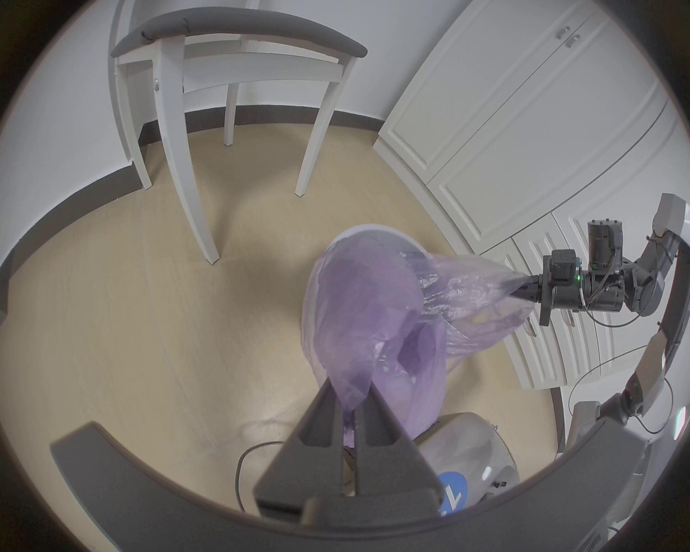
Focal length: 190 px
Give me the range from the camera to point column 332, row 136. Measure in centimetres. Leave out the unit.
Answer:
81.1
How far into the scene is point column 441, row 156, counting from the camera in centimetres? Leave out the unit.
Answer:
65.7
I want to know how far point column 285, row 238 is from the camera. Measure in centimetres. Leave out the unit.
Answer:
48.3
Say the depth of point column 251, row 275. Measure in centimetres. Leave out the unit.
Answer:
40.8
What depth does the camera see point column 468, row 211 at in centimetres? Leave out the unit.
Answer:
67.4
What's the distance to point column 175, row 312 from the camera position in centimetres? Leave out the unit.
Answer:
30.5
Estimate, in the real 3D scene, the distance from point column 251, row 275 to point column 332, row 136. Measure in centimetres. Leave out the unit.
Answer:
83.7
